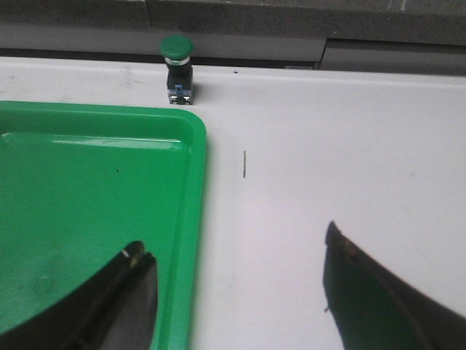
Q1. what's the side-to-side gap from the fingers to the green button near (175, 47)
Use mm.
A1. left by 66mm

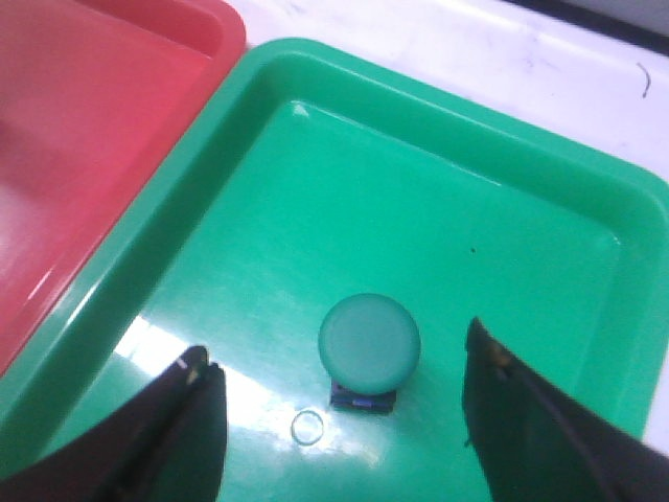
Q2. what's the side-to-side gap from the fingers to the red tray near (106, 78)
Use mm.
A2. left by 149mm

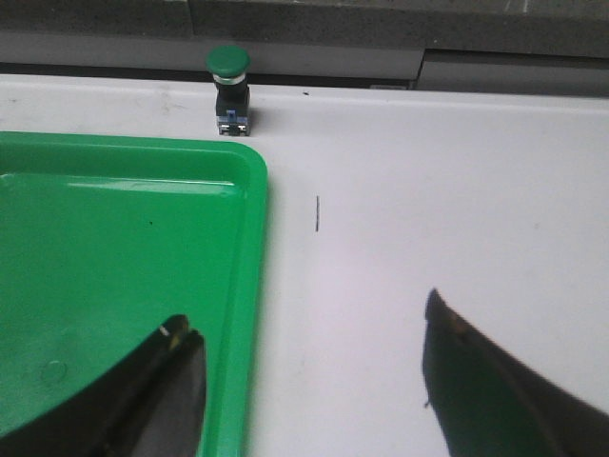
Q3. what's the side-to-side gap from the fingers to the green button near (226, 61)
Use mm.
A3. left by 68mm

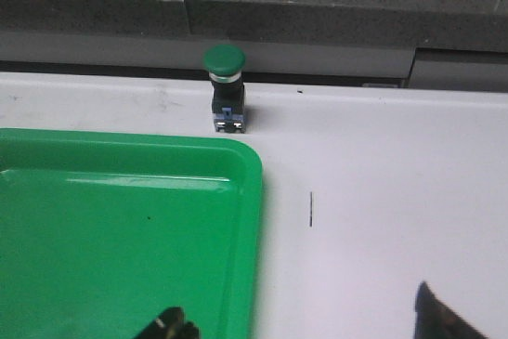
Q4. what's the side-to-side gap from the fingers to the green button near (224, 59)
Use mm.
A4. left by 66mm

